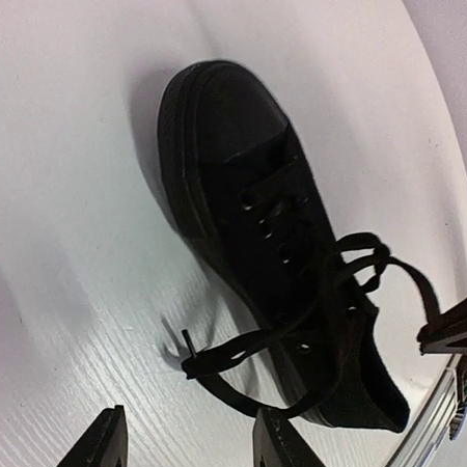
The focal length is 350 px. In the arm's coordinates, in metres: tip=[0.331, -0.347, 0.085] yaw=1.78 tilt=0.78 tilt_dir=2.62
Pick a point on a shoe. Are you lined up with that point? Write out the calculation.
Shoe: at (244, 201)
Going straight down, the gripper lands at: (104, 363)
Gap right in the image ≈ 0.049 m
Gap up in the image ≈ 0.077 m
Image right, in the arm's axes = (cos(yaw), sin(yaw)) = (cos(1.78), sin(1.78)) = (-0.208, 0.978)
Image up, in the arm's axes = (-sin(yaw), cos(yaw)) = (-0.978, -0.208)
Move = gap right × image right + gap up × image up = 0.049 × (-0.208, 0.978) + 0.077 × (-0.978, -0.208) = (-0.085, 0.032) m
Target = tip + move = (0.331, -0.347) + (-0.085, 0.032) = (0.246, -0.315) m
Length of the move = √((-0.085)² + 0.032²) = 0.091 m
Lined up (within 0.02 m)? 0.091 ≥ 0.02, so no
